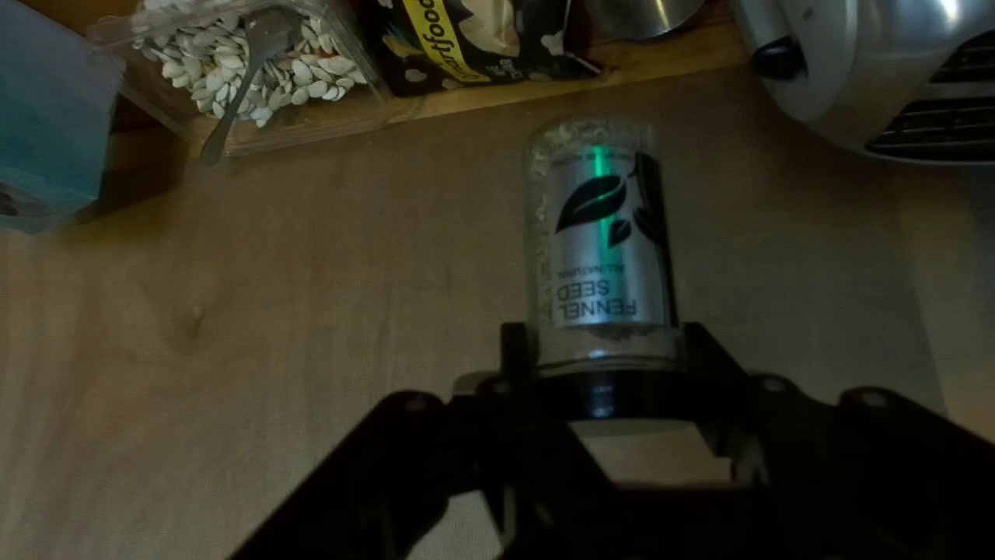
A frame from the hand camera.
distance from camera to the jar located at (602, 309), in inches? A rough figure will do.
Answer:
6 in
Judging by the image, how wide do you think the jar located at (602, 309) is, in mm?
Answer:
40 mm
